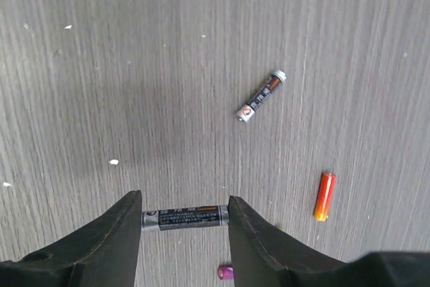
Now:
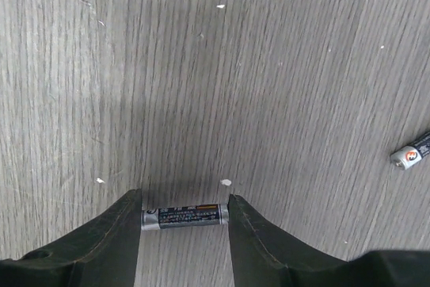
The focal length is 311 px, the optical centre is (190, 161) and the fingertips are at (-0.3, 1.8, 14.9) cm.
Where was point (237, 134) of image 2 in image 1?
[111, 122]
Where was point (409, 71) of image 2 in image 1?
[229, 50]
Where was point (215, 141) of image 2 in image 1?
[95, 131]
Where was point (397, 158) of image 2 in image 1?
[239, 115]
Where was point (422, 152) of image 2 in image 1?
[253, 107]
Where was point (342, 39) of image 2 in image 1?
[171, 35]
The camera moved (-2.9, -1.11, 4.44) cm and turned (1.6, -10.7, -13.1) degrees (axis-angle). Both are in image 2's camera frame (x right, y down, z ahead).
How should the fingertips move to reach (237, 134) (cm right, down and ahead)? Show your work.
Same point in image 1: (111, 122)
Lens distortion: small
With the camera's turn undone = (111, 122) rotated by (-1.6, 10.7, 13.1) degrees = (180, 122)
Parallax in x = 180 − 237 = -57 px
Pixels from centre = 180 − 190 = -10 px
Depth = (focal length × move right − pixels from centre × move ahead) / parallax = (311 × (-2.9) − (-10) × 4.44) / (-57) = (-901.9 − (-44.4)) / (-57) = -857.5 / (-57) = 15.0 cm
Right of the camera = (x − centre x) × depth / focal length = (237 − 190) × 15.0 / 311 = 2.3 cm
Down from the camera = (y − centre y) × depth / focal length = (134 − 161) × 15.0 / 311 = -1.3 cm
Offset = (right, down, depth) − fingertips = (2.3, -1.3, 15.0) − (-0.3, 1.8, 14.9) = (2.6, -3.1, 0.1) cm
Would the fingertips close on that exact spot? no
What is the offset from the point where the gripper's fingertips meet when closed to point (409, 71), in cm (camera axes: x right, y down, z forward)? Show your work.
Same point in image 1: (229, 50)
Lens distortion: small
With the camera's turn undone = (229, 50) rotated by (-1.6, 10.7, 13.1) degrees = (314, 73)
Parallax in x = 314 − 409 = -95 px
Pixels from centre = 314 − 190 = 124 px
Depth = (focal length × move right − pixels from centre × move ahead) / parallax = (311 × (-2.9) − 124 × 4.44) / (-95) = (-901.9 − 550.56) / (-95) = -1452.46 / (-95) = 15.3 cm
Right of the camera = (x − centre x) × depth / focal length = (409 − 190) × 15.3 / 311 = 10.8 cm
Down from the camera = (y − centre y) × depth / focal length = (71 − 161) × 15.3 / 311 = -4.4 cm
Offset = (right, down, depth) − fingertips = (10.8, -4.4, 15.3) − (-0.3, 1.8, 14.9) = (11.1, -6.2, 0.4) cm
Would the fingertips close on that exact spot? no
